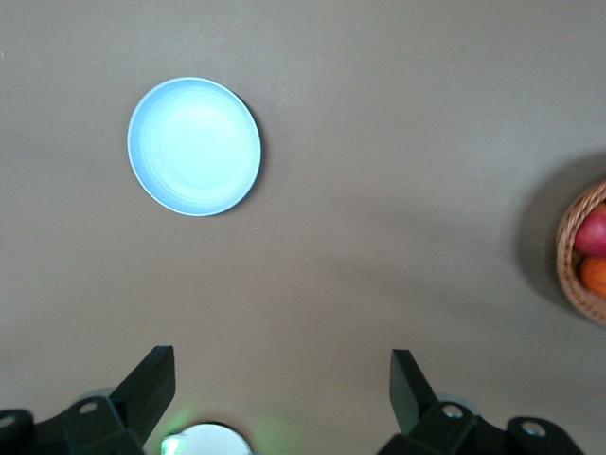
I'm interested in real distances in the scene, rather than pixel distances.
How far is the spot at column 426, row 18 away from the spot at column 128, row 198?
About 51.8 cm, straight-line.
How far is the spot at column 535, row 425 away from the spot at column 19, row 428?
About 13.4 cm, straight-line.
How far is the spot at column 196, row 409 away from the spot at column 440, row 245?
About 52.9 cm, straight-line.
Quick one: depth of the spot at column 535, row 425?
9.6 cm from the camera.
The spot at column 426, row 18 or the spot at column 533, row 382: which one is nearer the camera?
The spot at column 426, row 18 is nearer.
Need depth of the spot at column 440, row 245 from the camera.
The spot at column 440, row 245 sits about 57.9 cm away.
